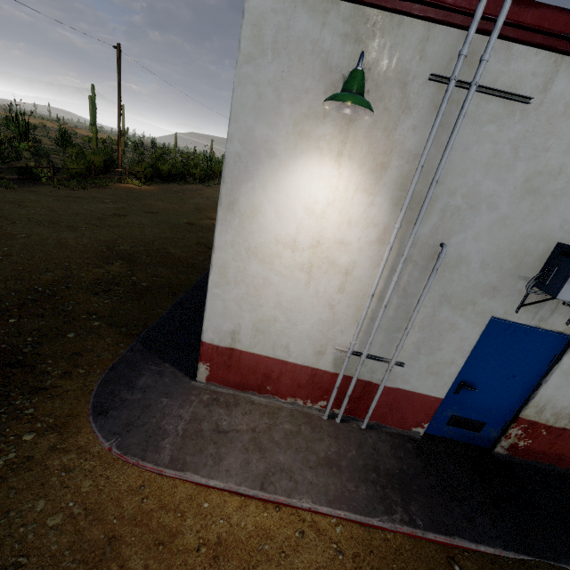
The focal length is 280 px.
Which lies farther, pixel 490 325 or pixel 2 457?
pixel 490 325

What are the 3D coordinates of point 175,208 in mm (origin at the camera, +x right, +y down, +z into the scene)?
(-5593, -3903, 14609)

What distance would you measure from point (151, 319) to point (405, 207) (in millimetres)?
5017

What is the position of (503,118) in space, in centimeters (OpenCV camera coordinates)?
(216, -165, 282)

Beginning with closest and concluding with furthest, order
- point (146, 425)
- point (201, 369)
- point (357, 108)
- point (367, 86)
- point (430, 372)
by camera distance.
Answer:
point (357, 108) → point (367, 86) → point (146, 425) → point (430, 372) → point (201, 369)

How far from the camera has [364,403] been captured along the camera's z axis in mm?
4312

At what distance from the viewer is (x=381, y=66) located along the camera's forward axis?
108 inches

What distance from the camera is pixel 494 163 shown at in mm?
2971

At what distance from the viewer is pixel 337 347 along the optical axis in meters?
3.95

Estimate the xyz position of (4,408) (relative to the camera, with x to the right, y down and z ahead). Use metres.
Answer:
(-3.39, 1.49, 3.44)

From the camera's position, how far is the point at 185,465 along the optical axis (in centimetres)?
328

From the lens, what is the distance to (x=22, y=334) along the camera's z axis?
456 cm

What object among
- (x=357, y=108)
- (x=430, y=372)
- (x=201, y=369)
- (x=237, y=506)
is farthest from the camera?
(x=201, y=369)

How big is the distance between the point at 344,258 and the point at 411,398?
2.41m

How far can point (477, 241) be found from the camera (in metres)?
3.28

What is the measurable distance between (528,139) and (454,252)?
1.27 m

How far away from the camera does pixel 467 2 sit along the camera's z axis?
2.46 metres

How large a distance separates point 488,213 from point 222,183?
9.86 ft

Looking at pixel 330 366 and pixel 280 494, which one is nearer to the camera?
pixel 280 494

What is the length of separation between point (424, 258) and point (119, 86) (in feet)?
69.4

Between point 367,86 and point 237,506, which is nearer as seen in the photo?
point 367,86

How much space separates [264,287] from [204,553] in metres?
2.74

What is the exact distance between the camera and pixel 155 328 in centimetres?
542
